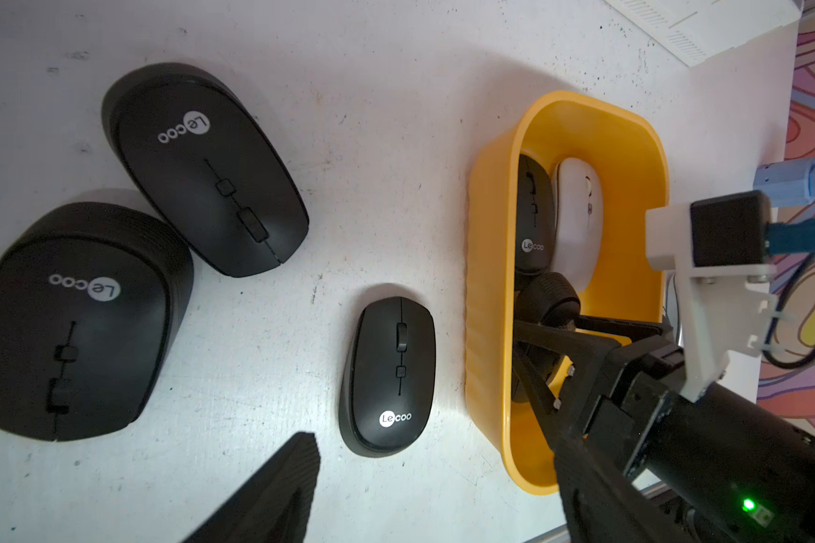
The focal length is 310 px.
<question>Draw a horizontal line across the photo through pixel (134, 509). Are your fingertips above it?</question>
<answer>Yes.</answer>
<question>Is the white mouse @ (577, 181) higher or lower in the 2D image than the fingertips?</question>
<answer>In the 2D image, the white mouse @ (577, 181) appears higher than the fingertips.</answer>
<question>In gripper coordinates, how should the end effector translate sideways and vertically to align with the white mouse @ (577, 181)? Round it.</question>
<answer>Move the gripper 12 cm right and 4 cm up.</answer>
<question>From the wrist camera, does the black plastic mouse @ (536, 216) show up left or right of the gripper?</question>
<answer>Pretty sure it's right.</answer>
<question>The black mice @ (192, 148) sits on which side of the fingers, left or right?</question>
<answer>I'm going with left.</answer>
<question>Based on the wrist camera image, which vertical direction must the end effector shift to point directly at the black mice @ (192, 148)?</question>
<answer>Move up in the image.</answer>
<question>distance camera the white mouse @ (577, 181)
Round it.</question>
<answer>Maybe 26 cm.</answer>
